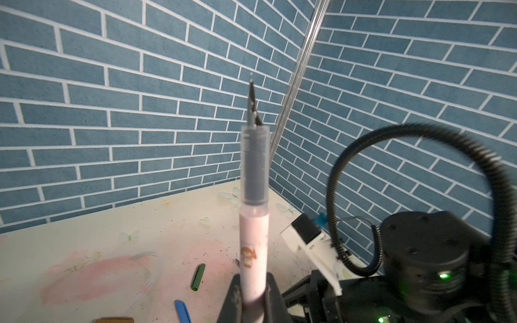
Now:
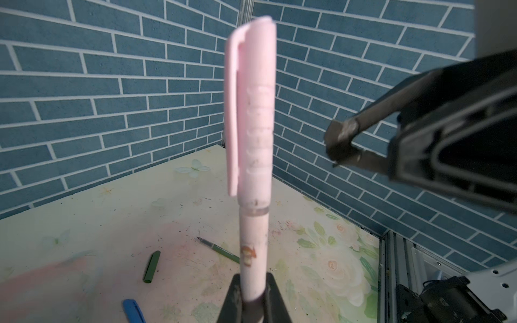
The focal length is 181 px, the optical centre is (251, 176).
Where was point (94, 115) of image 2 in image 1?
[173, 143]
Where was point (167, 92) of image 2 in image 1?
[226, 130]
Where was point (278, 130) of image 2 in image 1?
[313, 173]
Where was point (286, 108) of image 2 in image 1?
[324, 154]
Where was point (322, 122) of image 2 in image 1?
[357, 173]
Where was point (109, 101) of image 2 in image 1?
[185, 134]
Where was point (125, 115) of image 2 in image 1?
[193, 145]
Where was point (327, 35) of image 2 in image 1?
[370, 101]
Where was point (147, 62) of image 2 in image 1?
[218, 108]
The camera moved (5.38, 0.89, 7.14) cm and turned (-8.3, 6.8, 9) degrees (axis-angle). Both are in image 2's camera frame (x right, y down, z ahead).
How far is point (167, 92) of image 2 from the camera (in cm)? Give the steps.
In image 1: (226, 130)
Lens distortion: small, but non-square pixels can throw off triangulation
Depth by eye ~ 53.6 cm
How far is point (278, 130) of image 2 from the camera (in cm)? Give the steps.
In image 1: (313, 173)
Lens distortion: small
Corrected for the turn = (313, 173) rotated by (8.3, -6.8, -9) degrees = (287, 139)
Shift in x = 287 - 278 = 9 px, too small to triangulate
Depth by eye ~ 72.2 cm
